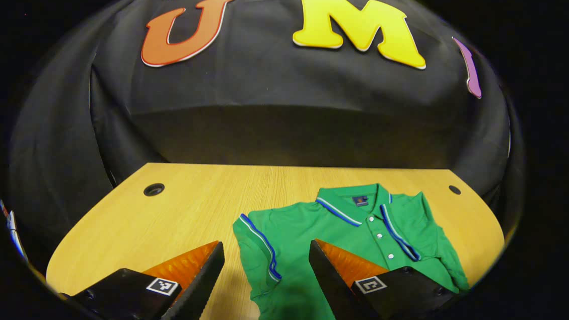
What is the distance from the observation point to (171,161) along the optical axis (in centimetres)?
40.5

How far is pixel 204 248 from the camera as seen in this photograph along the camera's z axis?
0.102 m

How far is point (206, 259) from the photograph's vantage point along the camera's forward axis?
0.286 ft

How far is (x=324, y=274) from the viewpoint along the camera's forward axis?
0.090m

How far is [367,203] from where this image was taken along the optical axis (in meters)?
0.318

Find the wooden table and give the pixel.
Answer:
(188, 215)

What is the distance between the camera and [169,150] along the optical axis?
381mm
